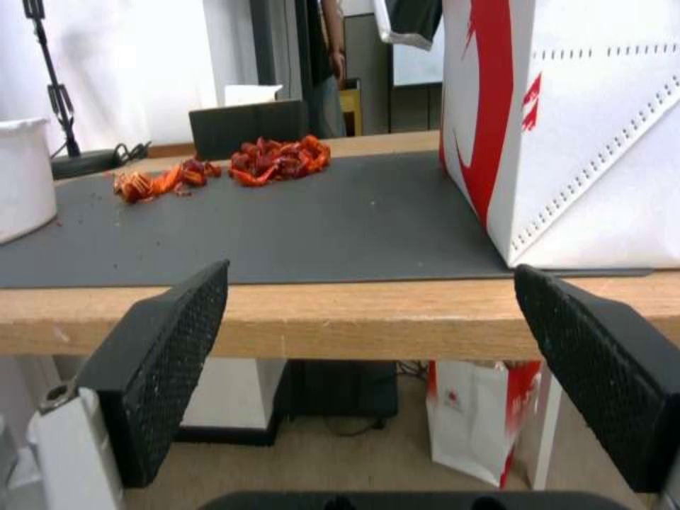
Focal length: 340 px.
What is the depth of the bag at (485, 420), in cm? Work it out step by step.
Physical size: about 25.8 cm
Endpoints: (428, 415), (522, 424)
Size in the image = sqrt((522 - 428)^2 + (424 - 415)^2) = 94 px
Depth = focal length * physical size / size in the image = 340 * 25.8 / 94 = 93.3 cm
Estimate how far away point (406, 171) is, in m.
0.474
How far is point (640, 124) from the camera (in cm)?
19.1
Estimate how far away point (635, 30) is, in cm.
17.9
